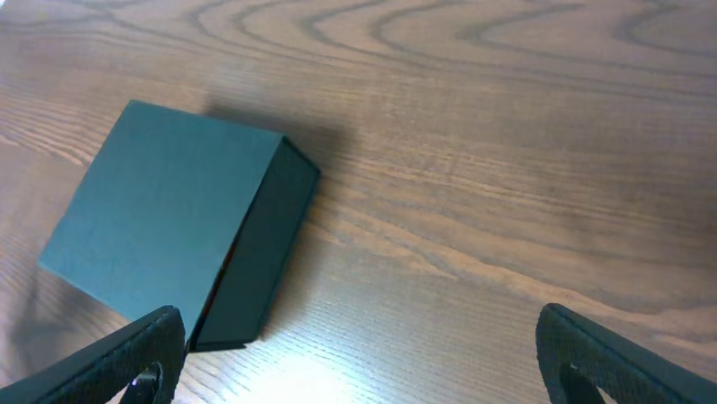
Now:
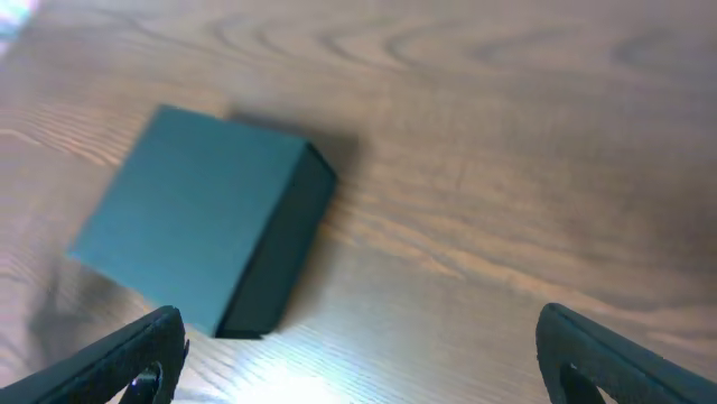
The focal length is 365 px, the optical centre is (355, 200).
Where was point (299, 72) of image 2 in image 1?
[280, 61]
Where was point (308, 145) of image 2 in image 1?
[285, 139]
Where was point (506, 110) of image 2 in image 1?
[500, 97]
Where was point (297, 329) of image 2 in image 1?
[282, 335]
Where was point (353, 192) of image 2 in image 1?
[338, 188]
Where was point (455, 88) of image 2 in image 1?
[445, 74]
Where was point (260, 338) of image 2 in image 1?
[243, 346]
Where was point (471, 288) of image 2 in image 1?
[463, 290]
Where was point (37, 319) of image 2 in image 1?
[16, 328]
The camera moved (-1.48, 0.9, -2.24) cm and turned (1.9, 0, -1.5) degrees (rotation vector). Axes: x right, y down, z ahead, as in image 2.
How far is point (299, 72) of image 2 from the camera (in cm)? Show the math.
Match in image 1: (280, 61)
Lens distortion: small
Corrected for the turn = (280, 61) rotated by (-1.9, 0, 1.5) degrees = (284, 73)
Parallax in x = 284 - 299 = -15 px
Pixels from centre = 284 - 355 = -71 px
Depth = (focal length * move right - pixels from centre * move ahead) / parallax = (365 * (-1.48) - (-71) * (-2.24)) / (-15) = (-540.2 - 159.04) / (-15) = -699.24 / (-15) = 46.6 cm
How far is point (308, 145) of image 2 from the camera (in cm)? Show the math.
Match in image 1: (285, 139)
Lens distortion: small
Corrected for the turn = (285, 139) rotated by (-1.9, 0, 1.5) degrees = (287, 150)
Parallax in x = 287 - 308 = -21 px
Pixels from centre = 287 - 355 = -68 px
Depth = (focal length * move right - pixels from centre * move ahead) / parallax = (365 * (-1.48) - (-68) * (-2.24)) / (-21) = (-540.2 - 152.32) / (-21) = -692.52 / (-21) = 33.0 cm
